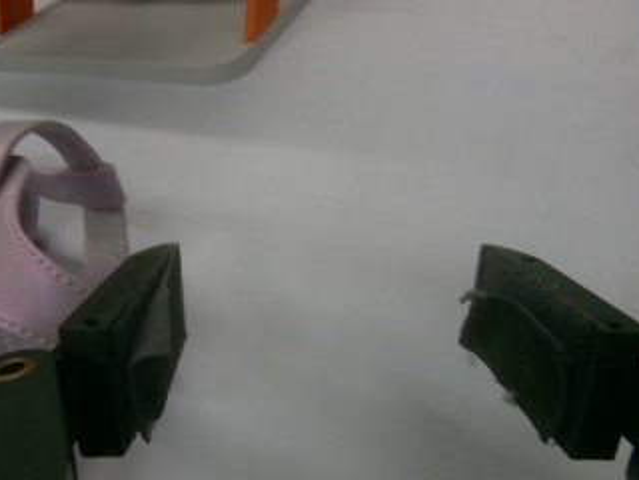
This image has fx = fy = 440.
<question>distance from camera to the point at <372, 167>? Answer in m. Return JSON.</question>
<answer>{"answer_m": 0.199}</answer>
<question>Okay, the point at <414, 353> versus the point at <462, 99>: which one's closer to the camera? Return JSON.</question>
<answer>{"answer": "point at <414, 353>"}</answer>
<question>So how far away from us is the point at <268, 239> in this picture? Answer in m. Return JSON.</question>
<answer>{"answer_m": 0.177}</answer>
